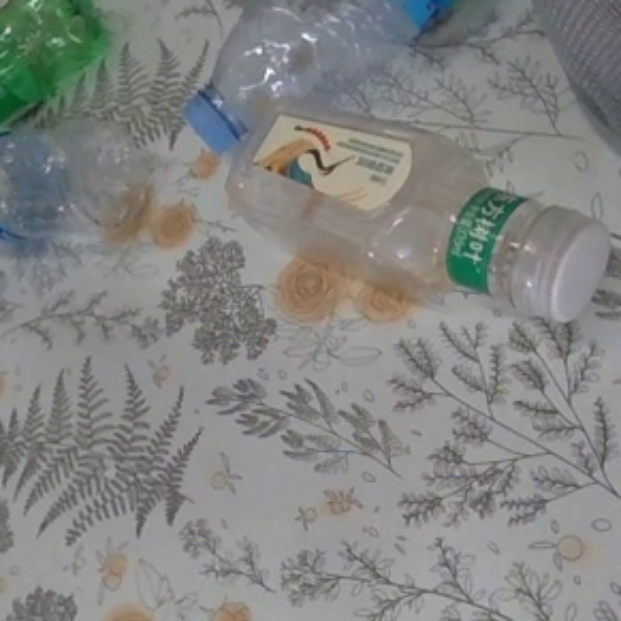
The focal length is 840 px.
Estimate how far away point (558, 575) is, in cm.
30.1
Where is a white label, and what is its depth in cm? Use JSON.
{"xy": [357, 167], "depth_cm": 33.7}
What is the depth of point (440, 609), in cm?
31.8
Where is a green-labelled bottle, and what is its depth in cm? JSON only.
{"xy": [16, 58], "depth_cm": 54.3}
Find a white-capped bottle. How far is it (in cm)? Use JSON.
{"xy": [387, 199], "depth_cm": 32.4}
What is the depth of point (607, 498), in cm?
30.1
